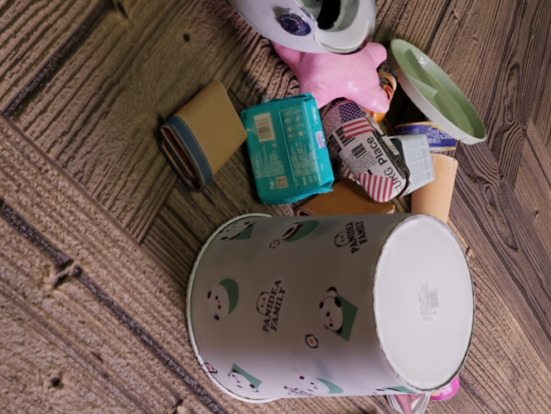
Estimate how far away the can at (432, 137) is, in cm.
129.5
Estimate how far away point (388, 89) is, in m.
1.15
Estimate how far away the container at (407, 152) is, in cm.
118.5
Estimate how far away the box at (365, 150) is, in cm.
108.5
